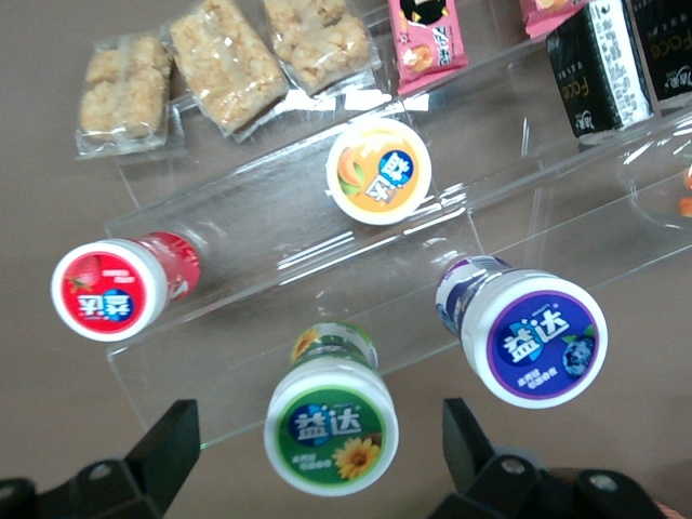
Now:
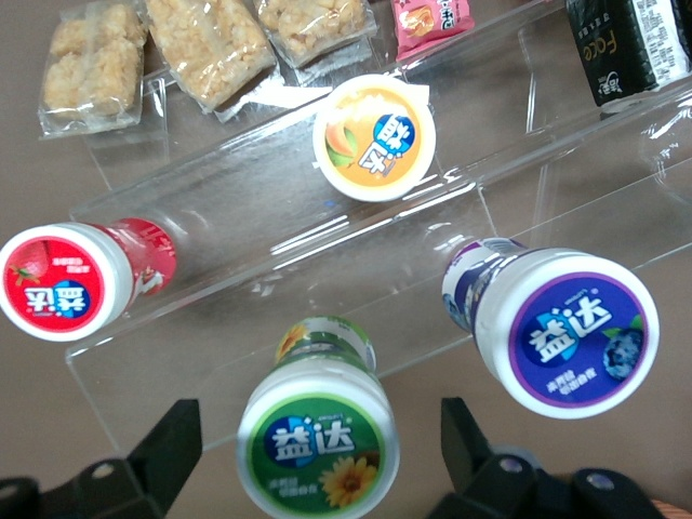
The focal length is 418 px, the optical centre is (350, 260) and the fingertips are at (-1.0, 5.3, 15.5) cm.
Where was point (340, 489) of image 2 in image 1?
[349, 464]
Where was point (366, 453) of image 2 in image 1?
[371, 435]
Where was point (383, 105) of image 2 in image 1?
[386, 144]
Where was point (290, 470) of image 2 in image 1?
[309, 448]
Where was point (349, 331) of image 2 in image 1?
[355, 335]
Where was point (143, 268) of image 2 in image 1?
[174, 278]
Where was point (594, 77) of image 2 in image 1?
[572, 113]
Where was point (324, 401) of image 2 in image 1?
[337, 392]
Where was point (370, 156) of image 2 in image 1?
[375, 186]
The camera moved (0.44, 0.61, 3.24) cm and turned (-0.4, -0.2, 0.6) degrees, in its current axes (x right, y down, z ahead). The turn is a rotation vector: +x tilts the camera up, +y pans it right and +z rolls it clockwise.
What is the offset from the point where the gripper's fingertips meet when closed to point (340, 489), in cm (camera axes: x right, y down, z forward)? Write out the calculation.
Same point in image 1: (349, 464)
Lens distortion: small
Without the rotation = (349, 464) rotated by (0.4, 0.2, -0.6) degrees = (353, 460)
Disparity in y = 460 − 489 = -29 px
Pixels from centre = 460 − 260 = 200 px
Depth = (focal length × move down − pixels from centre × move ahead) / disparity = (418 × 0.61 − 200 × 3.24) / (-29) = (254.98 − 648) / (-29) = -393.02 / (-29) = 13.6 cm
Right of the camera = (x − centre x) × depth / focal length = (340 − 350) × 13.6 / 418 = -0.3 cm
Down from the camera = (y − centre y) × depth / focal length = (489 − 260) × 13.6 / 418 = 7.5 cm
From the fingertips = (right, down, depth) − fingertips = (-0.3, 7.5, 13.6) − (-1.0, 5.3, 15.5) = (0.7, 2.2, -1.9) cm
Between the fingers? no
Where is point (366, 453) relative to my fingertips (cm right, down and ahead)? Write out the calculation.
Same point in image 1: (371, 435)
Lens distortion: small
Without the rotation = (371, 435) rotated by (0.4, 0.2, -0.6) degrees = (374, 431)
Disparity in y = 431 − 453 = -22 px
Pixels from centre = 431 − 260 = 171 px
Depth = (focal length × move down − pixels from centre × move ahead) / disparity = (418 × 0.61 − 171 × 3.24) / (-22) = (254.98 − 554.04) / (-22) = -299.06 / (-22) = 13.6 cm
Right of the camera = (x − centre x) × depth / focal length = (366 − 350) × 13.6 / 418 = 0.5 cm
Down from the camera = (y − centre y) × depth / focal length = (453 − 260) × 13.6 / 418 = 6.3 cm
From the fingertips = (right, down, depth) − fingertips = (0.5, 6.3, 13.6) − (-1.0, 5.3, 15.5) = (1.5, 1.0, -1.9) cm
Between the fingers? yes
